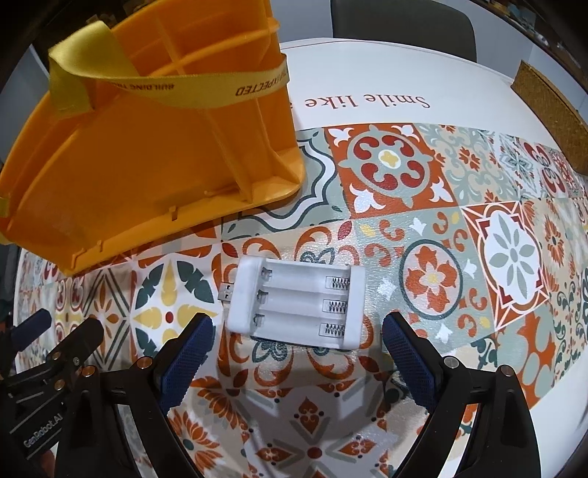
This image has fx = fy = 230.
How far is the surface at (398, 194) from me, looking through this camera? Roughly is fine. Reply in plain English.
Estimated at 153 mm.
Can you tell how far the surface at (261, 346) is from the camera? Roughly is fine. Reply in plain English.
It's 129 mm away.
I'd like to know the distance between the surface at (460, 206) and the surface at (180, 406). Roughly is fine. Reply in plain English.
My estimate is 259 mm.
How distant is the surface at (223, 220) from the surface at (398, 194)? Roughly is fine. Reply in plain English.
Looks like 131 mm.
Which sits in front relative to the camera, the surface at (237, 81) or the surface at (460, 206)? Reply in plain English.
I'd say the surface at (237, 81).
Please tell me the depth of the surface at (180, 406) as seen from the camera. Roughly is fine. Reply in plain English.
Around 118 mm.
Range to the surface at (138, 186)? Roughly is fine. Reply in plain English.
Its depth is about 114 mm.
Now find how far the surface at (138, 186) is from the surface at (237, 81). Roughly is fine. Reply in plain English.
Best guess: 94 mm.
